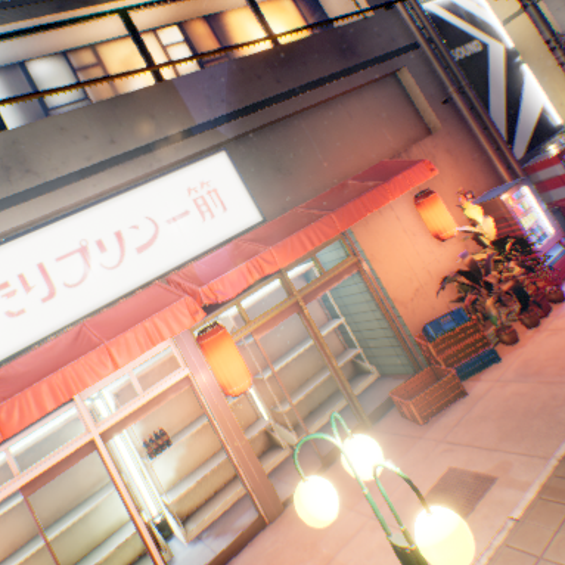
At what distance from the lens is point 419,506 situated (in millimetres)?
6279

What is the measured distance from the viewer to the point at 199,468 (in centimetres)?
853

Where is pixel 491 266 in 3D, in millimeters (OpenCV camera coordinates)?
(3686, -383, 9296)

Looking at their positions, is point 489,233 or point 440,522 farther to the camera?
point 489,233

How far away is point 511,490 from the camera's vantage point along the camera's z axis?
587cm

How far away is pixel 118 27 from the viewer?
7968mm

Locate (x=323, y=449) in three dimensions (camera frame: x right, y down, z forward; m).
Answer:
(0.60, 2.72, 8.63)

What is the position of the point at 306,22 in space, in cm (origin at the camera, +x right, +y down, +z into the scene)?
(56, -624, 1079)

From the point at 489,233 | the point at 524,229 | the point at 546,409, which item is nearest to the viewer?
the point at 546,409

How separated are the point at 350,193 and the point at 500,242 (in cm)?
282

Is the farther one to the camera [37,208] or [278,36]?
[37,208]

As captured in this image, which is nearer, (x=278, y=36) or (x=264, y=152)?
(x=278, y=36)

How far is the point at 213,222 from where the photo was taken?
7.78 m

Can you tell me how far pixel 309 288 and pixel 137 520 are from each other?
430 centimetres

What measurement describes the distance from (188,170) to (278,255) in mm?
2280

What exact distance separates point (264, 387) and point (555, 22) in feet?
44.2

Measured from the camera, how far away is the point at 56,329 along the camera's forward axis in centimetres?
627

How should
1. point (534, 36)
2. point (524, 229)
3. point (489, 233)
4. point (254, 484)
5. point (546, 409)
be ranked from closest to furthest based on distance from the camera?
point (546, 409), point (254, 484), point (489, 233), point (524, 229), point (534, 36)

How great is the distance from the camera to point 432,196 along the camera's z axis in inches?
357

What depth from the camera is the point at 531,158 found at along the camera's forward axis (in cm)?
1221

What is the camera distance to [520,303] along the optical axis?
27.1 feet

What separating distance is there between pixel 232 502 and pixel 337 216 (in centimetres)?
503

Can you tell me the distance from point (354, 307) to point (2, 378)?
6630 mm
